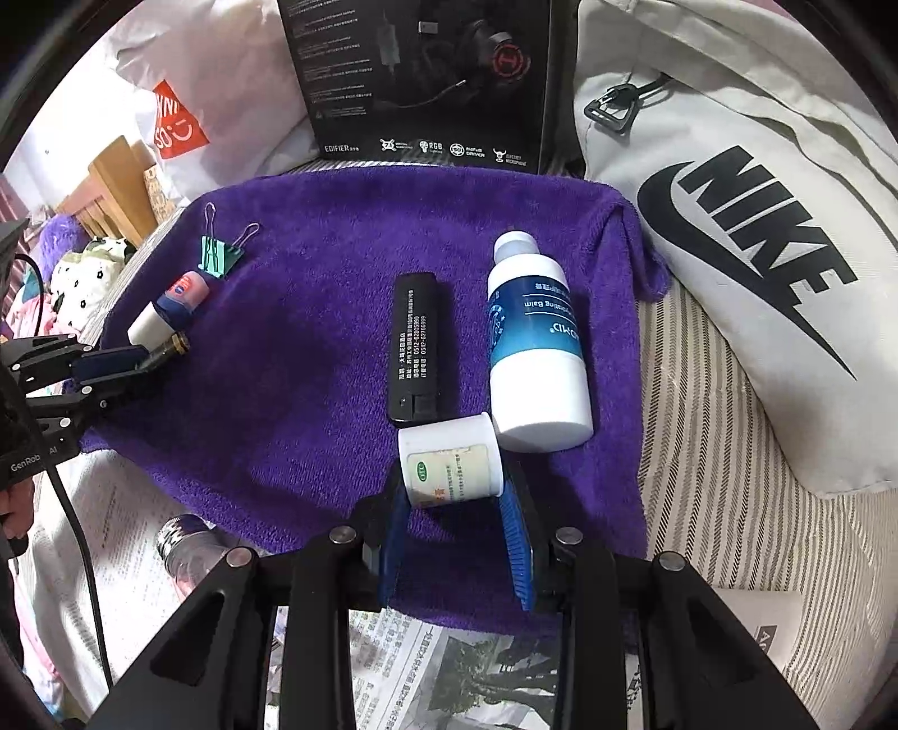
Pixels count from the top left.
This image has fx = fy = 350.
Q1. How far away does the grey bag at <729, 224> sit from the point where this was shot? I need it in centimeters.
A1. 11.0cm

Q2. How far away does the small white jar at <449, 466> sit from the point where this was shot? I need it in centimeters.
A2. 10.3cm

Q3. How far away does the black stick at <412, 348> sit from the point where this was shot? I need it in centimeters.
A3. 14.5cm

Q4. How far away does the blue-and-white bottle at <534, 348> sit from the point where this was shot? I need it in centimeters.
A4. 11.4cm

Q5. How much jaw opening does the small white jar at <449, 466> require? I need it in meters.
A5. 0.031m

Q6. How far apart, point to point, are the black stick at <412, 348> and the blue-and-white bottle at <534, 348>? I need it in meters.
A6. 0.054m

